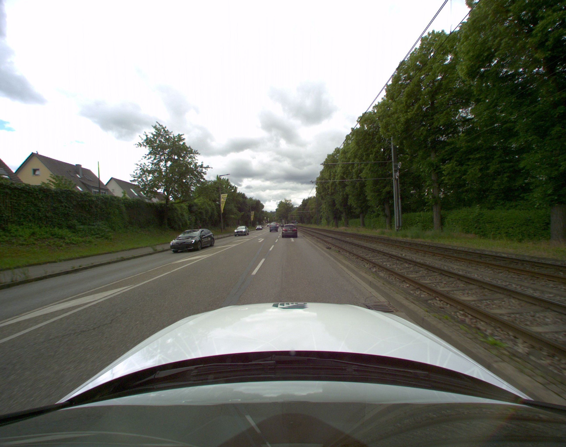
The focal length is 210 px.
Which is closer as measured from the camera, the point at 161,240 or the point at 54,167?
the point at 161,240

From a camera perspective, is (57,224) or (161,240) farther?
(161,240)

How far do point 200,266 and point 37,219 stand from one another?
13130 millimetres

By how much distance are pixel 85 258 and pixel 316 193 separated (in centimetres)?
5307

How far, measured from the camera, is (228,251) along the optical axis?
1257 centimetres

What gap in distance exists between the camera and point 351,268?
21.9ft

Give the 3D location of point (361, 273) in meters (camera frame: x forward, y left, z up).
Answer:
(5.70, -2.01, -1.37)

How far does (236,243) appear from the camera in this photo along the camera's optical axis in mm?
17791

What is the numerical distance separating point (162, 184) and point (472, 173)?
2865cm

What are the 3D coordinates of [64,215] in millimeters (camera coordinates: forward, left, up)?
(14557, 15323, 485)

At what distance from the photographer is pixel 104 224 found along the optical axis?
1660 cm

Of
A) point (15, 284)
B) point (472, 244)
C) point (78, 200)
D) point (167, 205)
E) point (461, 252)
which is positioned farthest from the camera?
point (167, 205)

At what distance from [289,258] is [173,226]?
22.1 metres

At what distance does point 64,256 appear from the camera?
10904mm

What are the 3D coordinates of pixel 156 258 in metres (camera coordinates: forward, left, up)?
(11.03, 6.79, -1.88)

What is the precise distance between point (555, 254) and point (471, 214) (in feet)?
26.2

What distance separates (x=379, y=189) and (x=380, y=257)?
1715cm

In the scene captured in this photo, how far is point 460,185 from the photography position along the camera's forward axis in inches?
633

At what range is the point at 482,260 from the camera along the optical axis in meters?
7.46

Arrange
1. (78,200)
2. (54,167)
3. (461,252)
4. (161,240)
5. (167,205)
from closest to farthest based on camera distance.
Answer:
(461,252) < (78,200) < (161,240) < (167,205) < (54,167)

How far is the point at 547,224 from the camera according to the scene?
34.4 ft

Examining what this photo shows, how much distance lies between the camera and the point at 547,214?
10411mm

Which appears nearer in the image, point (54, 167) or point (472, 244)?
point (472, 244)
